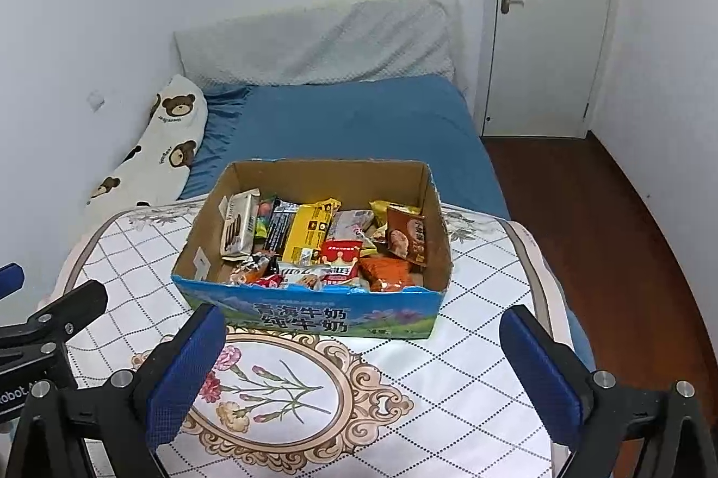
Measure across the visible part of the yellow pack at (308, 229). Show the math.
True size: about 5.6 cm
Edges: (292, 223), (325, 236)
Size in pixels = sqrt((325 - 292)^2 + (236 - 223)^2) = 35 px
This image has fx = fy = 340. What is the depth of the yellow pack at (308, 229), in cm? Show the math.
Depth = focal length * true size / size in pixels = 340 * 5.6 / 35 = 54.4 cm
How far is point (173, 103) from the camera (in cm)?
132.3
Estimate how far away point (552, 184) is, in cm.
166.9
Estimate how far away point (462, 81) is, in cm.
173.7
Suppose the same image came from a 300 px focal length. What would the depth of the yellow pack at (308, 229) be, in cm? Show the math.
Depth = focal length * true size / size in pixels = 300 * 5.6 / 35 = 48.0 cm
